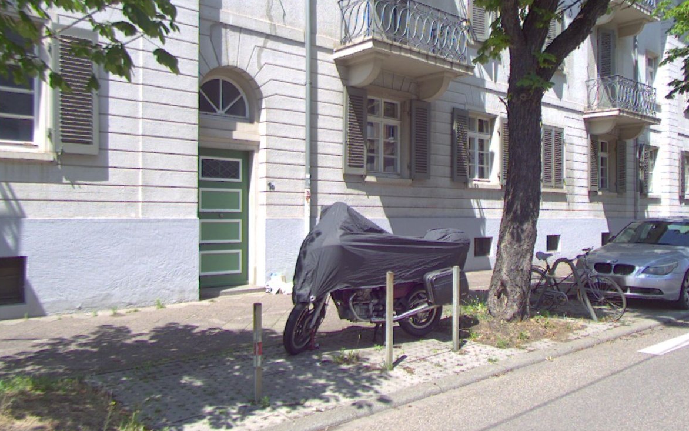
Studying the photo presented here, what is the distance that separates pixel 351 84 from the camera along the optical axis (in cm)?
1139

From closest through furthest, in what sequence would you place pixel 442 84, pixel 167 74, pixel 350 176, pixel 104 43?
pixel 104 43 → pixel 167 74 → pixel 350 176 → pixel 442 84

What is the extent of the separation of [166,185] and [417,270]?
4.29 metres

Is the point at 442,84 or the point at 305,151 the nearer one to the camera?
the point at 305,151

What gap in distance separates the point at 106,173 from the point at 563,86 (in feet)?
43.5

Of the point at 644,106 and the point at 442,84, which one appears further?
the point at 644,106

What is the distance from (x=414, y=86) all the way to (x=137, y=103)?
6.28 m

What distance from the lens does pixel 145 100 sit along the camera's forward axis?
854cm

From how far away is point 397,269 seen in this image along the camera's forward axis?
20.7 feet

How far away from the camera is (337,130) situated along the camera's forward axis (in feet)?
37.0

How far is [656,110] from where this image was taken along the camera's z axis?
21.0 m

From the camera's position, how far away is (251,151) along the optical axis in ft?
34.0

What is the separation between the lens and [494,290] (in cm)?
767

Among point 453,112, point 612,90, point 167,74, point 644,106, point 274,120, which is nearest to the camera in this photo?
point 167,74

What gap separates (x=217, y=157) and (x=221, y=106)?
86 cm

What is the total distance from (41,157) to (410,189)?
7352mm

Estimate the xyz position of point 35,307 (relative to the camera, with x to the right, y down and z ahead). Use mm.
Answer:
(-4009, 1154, 7585)

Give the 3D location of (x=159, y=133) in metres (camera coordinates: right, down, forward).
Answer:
(-2.76, -1.17, 8.68)

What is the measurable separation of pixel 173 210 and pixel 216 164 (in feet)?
9.19

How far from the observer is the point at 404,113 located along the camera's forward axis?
12591 mm

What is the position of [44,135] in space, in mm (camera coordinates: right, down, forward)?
(-3972, -1019, 7703)

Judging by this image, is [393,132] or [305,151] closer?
[305,151]

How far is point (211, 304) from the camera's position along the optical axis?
8676 millimetres
